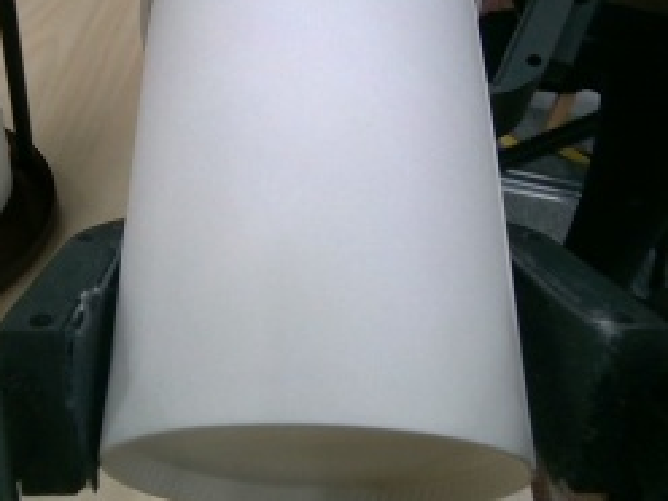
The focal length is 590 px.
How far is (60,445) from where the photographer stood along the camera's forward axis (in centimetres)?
6.3

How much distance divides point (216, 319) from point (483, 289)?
30mm

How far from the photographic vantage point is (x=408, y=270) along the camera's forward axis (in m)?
0.063

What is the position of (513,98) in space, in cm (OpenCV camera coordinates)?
(3.8, -3.3, 13.2)

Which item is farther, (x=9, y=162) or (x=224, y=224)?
(x=9, y=162)

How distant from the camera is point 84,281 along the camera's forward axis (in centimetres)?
7.0

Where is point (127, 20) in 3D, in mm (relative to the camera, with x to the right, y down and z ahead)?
(-127, -142, 341)

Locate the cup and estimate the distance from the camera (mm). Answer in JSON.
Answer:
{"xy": [311, 211], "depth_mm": 63}

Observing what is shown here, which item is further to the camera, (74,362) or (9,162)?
(9,162)

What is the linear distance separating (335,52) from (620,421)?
5.2 cm

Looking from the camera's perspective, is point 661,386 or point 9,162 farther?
point 9,162

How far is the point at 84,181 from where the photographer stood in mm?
244

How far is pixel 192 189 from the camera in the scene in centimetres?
6.6

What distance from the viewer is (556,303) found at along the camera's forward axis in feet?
0.239

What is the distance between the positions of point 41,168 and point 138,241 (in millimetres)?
187

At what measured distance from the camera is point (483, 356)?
6.6 cm

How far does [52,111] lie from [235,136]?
24.5 centimetres

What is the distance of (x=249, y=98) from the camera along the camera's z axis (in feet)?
0.222
